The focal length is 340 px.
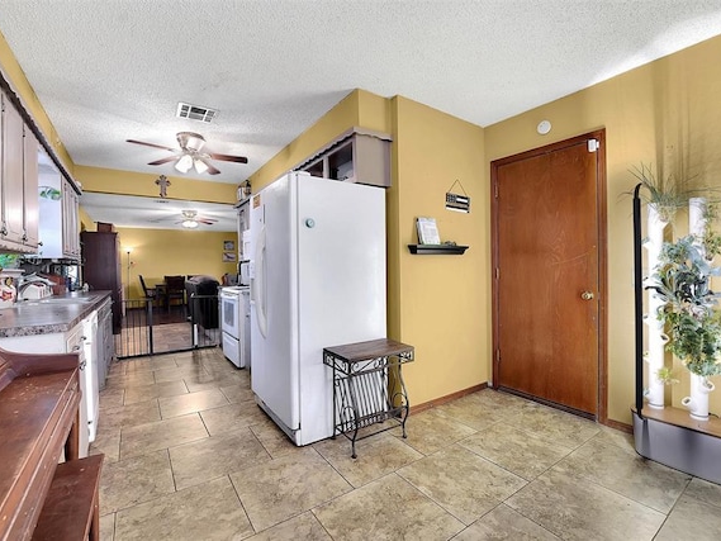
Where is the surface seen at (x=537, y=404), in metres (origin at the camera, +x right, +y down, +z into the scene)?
(1.62, 1.22, 3.03)

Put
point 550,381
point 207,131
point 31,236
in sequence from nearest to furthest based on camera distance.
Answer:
point 31,236
point 550,381
point 207,131

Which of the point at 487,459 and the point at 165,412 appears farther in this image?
the point at 165,412

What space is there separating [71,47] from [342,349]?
9.04 ft

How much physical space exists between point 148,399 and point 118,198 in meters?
4.14

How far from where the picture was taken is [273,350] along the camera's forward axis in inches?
107

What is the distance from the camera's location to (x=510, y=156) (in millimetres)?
3281

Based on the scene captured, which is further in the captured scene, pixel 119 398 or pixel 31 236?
pixel 119 398

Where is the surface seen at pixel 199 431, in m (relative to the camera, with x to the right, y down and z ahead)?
(-1.24, 1.24, 2.68)

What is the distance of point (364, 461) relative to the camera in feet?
7.29

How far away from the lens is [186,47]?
92.4 inches

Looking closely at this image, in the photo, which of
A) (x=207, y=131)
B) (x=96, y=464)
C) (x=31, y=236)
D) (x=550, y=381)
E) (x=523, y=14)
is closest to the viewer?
(x=96, y=464)

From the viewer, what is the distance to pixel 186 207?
22.9ft

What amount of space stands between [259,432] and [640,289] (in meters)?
2.90

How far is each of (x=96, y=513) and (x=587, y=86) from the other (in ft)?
13.0

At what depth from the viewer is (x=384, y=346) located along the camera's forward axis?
2552 mm

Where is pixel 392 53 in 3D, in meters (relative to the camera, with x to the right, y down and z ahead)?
(0.23, -1.51, 2.36)

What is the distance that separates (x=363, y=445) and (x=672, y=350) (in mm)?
2128

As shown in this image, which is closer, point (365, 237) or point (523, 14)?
point (523, 14)

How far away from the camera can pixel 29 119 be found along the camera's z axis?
240 cm

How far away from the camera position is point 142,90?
290 cm

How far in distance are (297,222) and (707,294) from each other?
2609mm

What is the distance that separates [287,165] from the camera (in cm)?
423
